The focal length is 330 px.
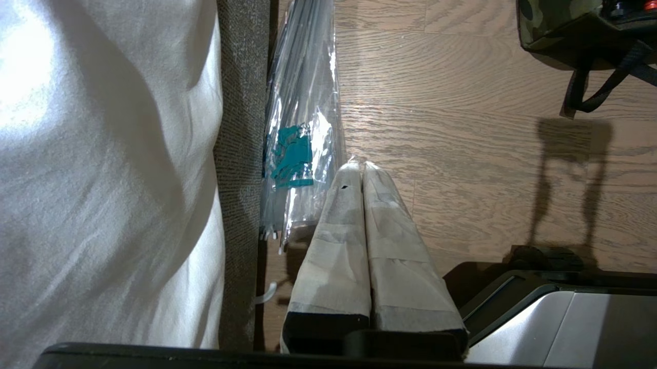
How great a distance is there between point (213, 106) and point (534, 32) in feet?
1.859

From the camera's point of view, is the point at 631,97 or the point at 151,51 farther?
the point at 631,97

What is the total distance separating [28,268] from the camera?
125 mm

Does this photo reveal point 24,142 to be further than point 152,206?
No

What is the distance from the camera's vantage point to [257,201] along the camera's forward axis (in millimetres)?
465

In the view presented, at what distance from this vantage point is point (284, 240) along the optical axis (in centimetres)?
52.1

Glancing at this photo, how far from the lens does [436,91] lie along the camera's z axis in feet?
1.977

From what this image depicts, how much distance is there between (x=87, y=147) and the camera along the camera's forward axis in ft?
0.441

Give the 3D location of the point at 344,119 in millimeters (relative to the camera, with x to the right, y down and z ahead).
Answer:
(27, -130, 612)

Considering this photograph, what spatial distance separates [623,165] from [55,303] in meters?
0.802

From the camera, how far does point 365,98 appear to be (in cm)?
60.8

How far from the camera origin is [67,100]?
4.85 inches

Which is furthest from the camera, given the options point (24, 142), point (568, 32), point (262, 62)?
point (568, 32)

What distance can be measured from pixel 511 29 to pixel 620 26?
16.4 centimetres

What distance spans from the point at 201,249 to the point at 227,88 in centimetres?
15.5

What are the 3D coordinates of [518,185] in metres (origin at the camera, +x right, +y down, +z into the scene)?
(0.347, -0.009, 0.609)

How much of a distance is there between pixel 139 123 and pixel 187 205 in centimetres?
7.1

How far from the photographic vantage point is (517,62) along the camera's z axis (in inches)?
23.36

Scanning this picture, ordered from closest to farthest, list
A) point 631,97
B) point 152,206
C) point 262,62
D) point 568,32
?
point 152,206 < point 262,62 < point 568,32 < point 631,97

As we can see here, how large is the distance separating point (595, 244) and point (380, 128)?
0.453m

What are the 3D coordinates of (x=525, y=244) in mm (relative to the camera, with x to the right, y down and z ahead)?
(364, 101, 616)

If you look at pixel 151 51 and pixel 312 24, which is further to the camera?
pixel 312 24

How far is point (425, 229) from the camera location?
62.0 cm
